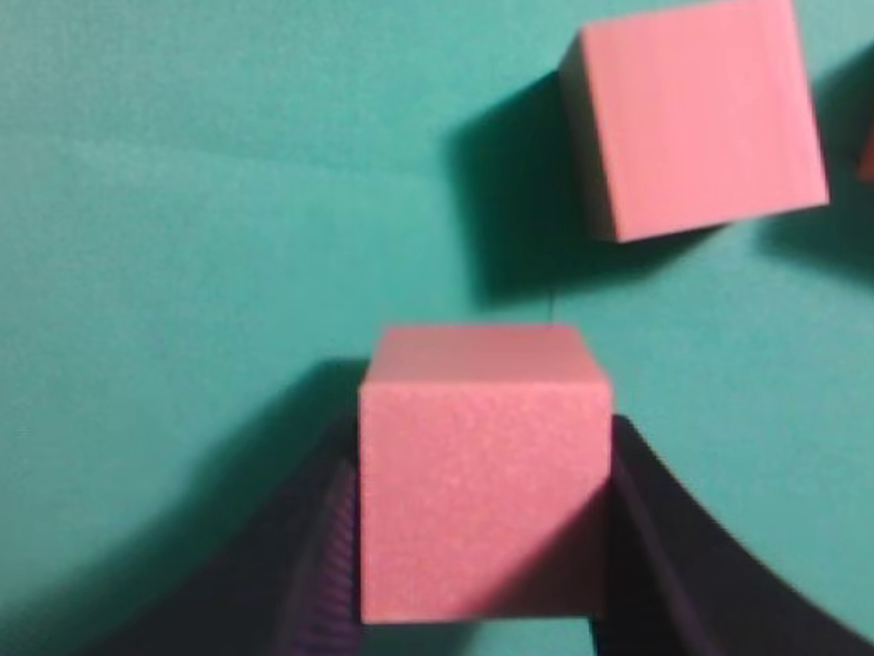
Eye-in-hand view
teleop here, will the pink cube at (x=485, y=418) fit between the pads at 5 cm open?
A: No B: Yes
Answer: B
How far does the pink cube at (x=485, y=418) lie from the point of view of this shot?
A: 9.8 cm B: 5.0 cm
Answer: A
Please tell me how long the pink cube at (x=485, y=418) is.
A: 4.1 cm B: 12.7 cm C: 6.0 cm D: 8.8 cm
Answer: A
